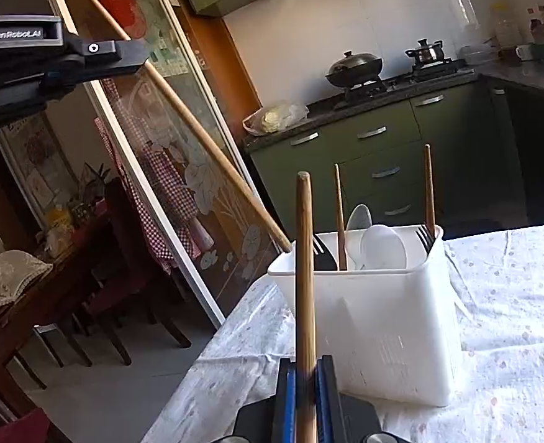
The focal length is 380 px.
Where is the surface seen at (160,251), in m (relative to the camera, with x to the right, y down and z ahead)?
(-0.486, 0.119, 1.618)

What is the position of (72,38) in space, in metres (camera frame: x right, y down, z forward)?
(-0.103, -0.098, 0.163)

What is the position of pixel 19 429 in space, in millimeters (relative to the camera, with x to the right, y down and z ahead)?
(-1032, 762, 1109)

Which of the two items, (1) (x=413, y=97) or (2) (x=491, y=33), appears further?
(2) (x=491, y=33)

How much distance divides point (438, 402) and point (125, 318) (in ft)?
9.263

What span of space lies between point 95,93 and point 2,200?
3.444 metres

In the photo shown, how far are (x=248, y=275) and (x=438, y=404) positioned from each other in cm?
145.5

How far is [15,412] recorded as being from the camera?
1.292 meters

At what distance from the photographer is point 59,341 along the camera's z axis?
8.732 feet

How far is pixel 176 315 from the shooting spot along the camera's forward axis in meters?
2.375

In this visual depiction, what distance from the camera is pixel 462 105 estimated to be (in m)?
1.634

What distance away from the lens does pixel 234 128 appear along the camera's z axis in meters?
2.007

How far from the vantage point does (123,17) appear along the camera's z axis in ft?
4.407

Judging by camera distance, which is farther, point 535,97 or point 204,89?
point 204,89

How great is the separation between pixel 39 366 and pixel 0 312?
1.502m

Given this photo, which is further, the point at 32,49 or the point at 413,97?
the point at 413,97

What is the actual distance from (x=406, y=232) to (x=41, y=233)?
8.608ft

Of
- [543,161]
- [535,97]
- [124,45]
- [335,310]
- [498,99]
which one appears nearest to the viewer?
[124,45]

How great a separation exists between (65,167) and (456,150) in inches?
121.78

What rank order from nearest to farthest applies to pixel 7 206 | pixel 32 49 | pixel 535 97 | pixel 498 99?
pixel 32 49
pixel 535 97
pixel 498 99
pixel 7 206

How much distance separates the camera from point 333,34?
2.149 m

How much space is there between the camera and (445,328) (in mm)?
264

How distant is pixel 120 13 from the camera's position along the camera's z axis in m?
1.329
